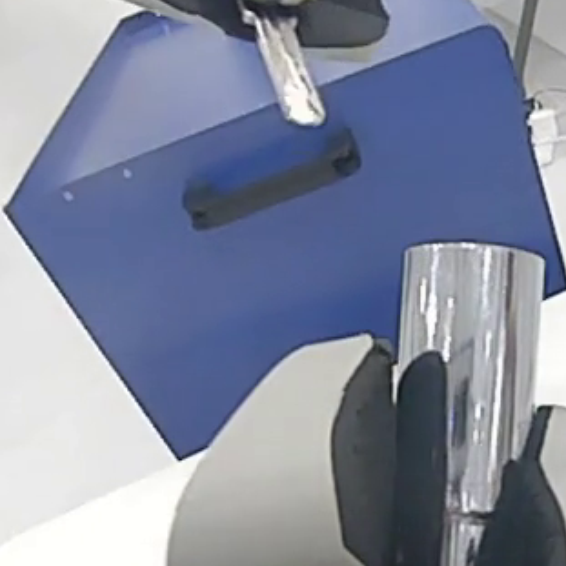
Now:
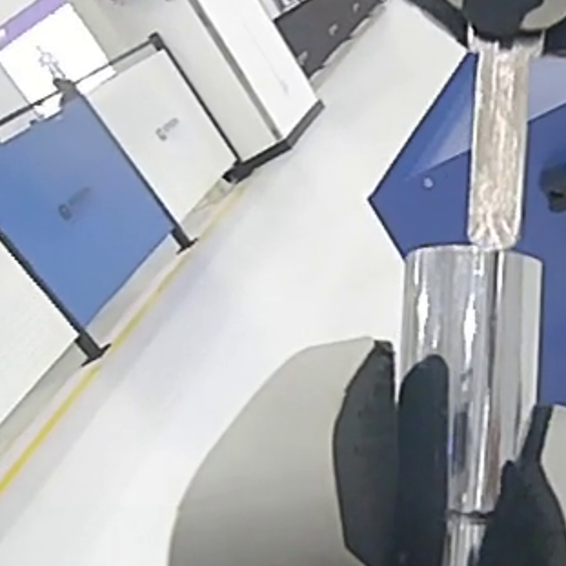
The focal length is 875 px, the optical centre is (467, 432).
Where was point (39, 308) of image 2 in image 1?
out of view
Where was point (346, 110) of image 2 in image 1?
out of view
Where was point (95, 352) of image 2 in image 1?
out of view
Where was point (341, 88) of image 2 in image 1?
out of view
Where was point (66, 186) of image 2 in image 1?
out of view
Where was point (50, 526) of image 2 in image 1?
out of view
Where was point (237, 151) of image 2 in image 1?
out of view
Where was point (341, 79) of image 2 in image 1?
out of view
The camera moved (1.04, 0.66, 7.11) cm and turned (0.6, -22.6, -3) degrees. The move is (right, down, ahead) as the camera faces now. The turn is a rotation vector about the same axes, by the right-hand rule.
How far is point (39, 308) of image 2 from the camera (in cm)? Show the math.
Match in image 1: out of view, so can't triangulate
Estimated depth ≈ 426.2 cm
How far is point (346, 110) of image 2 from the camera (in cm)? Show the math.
Match in image 1: out of view, so can't triangulate
Estimated depth ≈ 627.9 cm
